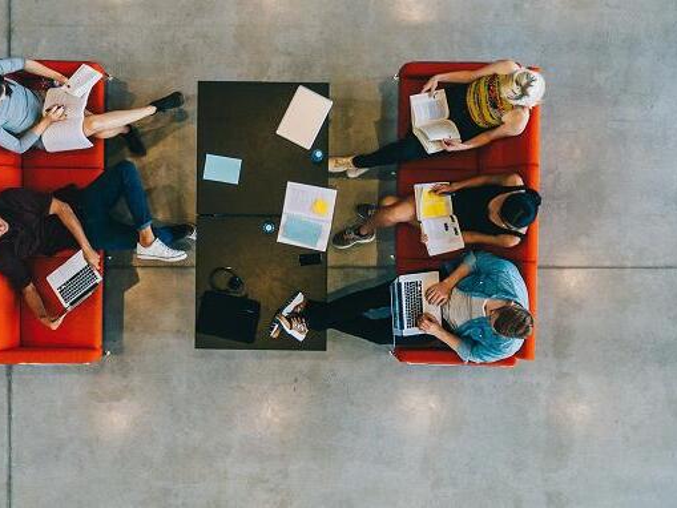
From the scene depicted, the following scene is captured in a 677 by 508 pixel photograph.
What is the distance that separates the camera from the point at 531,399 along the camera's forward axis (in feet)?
12.8

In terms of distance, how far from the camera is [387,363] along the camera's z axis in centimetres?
383

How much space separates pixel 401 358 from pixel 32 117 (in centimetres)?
256

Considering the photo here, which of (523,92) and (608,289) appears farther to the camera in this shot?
(608,289)

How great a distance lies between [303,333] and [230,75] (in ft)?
6.06

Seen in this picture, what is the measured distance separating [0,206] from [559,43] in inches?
144

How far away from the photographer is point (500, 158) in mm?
3375

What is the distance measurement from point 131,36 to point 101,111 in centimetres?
65

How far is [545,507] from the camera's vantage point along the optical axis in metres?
3.88

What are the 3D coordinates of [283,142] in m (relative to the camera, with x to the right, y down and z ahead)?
(-0.32, -0.64, 3.23)

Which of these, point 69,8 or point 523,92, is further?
point 69,8

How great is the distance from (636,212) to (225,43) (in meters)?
3.02

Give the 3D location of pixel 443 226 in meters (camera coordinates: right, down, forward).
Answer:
(0.60, -0.16, 3.30)

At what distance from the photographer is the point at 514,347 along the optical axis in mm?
2902

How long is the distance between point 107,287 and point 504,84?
2.78 meters

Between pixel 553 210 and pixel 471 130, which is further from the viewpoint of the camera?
pixel 553 210

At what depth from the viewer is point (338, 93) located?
3858 mm

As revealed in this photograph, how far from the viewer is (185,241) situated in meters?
3.76

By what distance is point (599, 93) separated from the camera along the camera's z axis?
156 inches

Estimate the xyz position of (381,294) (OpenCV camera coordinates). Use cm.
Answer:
(26, 25, 346)

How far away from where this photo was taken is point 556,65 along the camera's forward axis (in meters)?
3.94
